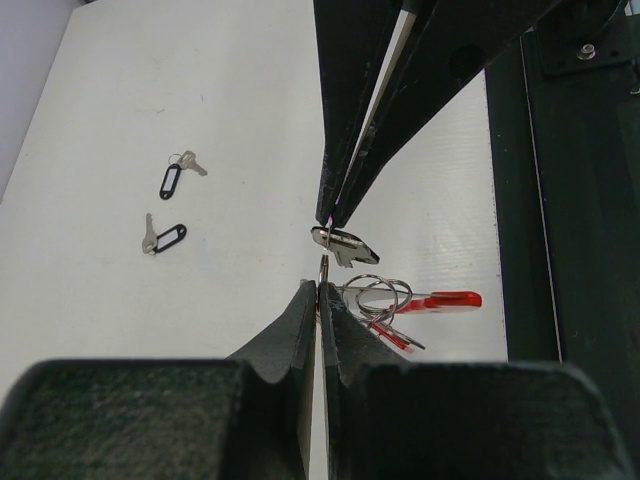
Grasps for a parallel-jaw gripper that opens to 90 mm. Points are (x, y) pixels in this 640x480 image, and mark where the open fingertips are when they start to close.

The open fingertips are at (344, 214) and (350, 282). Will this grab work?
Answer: Yes

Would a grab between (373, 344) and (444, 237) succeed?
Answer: No

